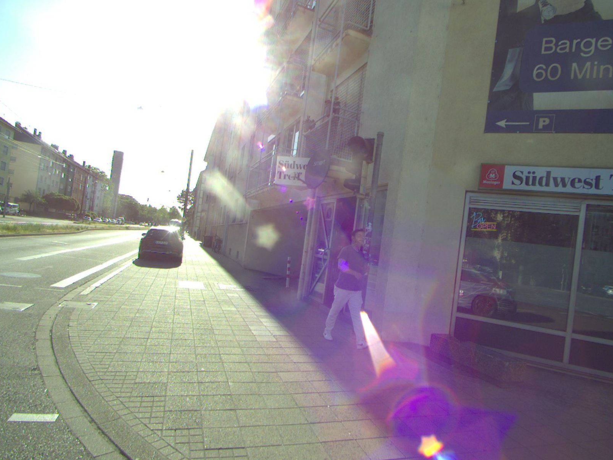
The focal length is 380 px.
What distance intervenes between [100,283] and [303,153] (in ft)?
18.7

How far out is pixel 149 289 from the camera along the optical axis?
8.93 m

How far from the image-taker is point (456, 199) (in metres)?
6.45

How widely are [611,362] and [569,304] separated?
0.92 meters

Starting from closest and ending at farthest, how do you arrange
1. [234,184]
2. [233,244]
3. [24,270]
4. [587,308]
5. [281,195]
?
[587,308] < [24,270] < [281,195] < [233,244] < [234,184]

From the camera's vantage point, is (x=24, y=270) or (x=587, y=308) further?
(x=24, y=270)

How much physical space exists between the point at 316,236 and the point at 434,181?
3.88 m

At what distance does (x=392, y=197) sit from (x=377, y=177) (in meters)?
0.47

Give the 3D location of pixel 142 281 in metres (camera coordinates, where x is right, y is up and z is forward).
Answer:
(-4.32, -1.32, 9.95)

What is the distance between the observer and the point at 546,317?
230 inches

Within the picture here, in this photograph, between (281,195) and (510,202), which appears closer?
(510,202)

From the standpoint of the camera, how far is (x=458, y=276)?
20.7ft

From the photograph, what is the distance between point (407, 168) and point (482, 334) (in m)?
2.92

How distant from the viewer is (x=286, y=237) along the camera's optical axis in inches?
712

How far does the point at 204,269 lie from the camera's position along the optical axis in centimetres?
1531

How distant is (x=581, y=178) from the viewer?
5628 millimetres

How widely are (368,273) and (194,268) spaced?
1095 cm

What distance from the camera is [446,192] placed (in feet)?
21.4

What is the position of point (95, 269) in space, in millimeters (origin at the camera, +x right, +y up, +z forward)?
(-6289, -1142, 11302)

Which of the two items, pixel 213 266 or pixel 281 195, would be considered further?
pixel 213 266

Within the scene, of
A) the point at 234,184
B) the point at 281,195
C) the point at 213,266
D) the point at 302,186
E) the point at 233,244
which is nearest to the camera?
the point at 302,186

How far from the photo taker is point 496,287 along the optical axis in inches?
242

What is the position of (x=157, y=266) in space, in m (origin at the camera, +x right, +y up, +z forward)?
(-5.62, -1.34, 14.27)
